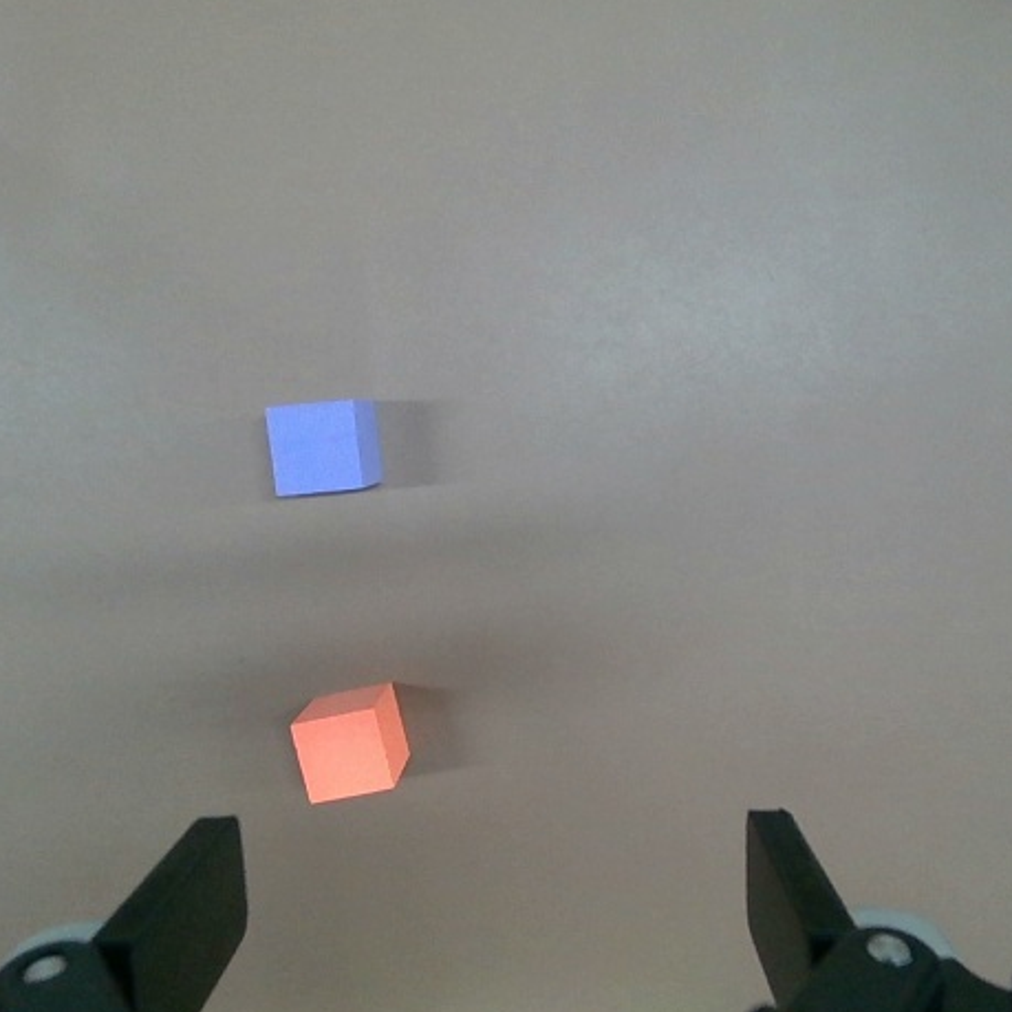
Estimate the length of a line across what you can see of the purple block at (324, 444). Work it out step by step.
Actual size ~ 6.2 cm
Edge pixels: (321, 403), (329, 495)
Apparent size = sqrt((329 - 321)**2 + (495 - 403)**2) = 92 px
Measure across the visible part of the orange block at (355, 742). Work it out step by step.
Actual size ~ 7.9 cm
Edge pixels: (297, 755), (405, 733)
Apparent size = sqrt((405 - 297)**2 + (755 - 733)**2) = 110 px
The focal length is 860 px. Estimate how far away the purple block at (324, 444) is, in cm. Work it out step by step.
Distance = focal length * actual size / apparent size = 860 * 6.2 / 92 = 58.0 cm
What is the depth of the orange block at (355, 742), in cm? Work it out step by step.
Distance = focal length * actual size / apparent size = 860 * 7.9 / 110 = 61.8 cm
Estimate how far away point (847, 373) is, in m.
0.610
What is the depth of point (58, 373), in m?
0.626
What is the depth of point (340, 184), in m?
0.602
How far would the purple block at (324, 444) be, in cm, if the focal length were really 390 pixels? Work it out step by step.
Distance = focal length * actual size / apparent size = 390 * 6.2 / 92 = 26.3 cm
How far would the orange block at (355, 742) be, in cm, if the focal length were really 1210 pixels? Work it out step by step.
Distance = focal length * actual size / apparent size = 1210 * 7.9 / 110 = 86.9 cm
